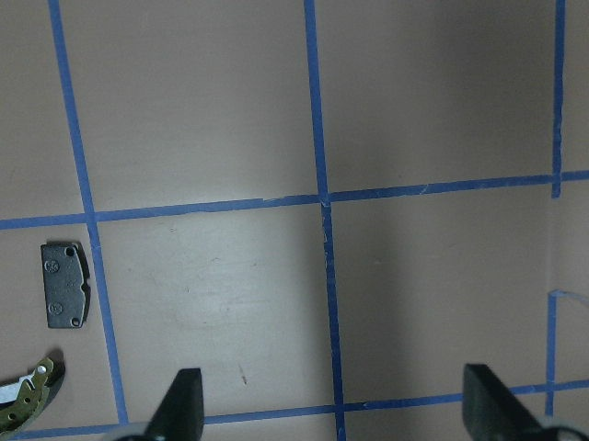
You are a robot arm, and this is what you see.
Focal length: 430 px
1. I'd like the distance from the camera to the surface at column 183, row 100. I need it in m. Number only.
0.422
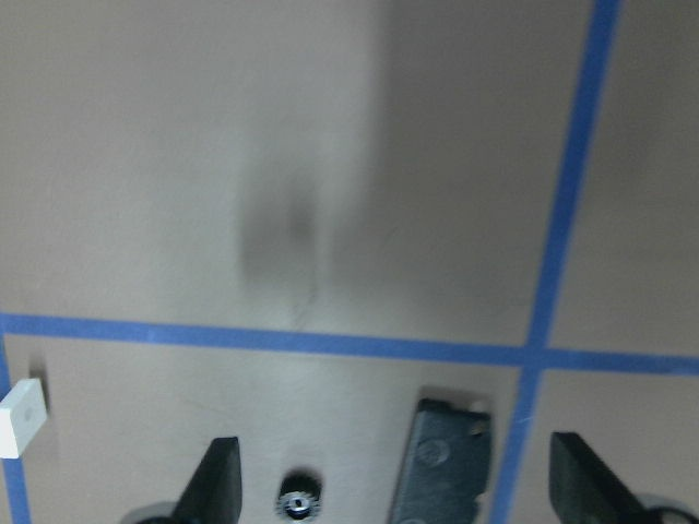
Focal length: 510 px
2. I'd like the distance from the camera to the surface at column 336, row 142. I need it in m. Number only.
0.207
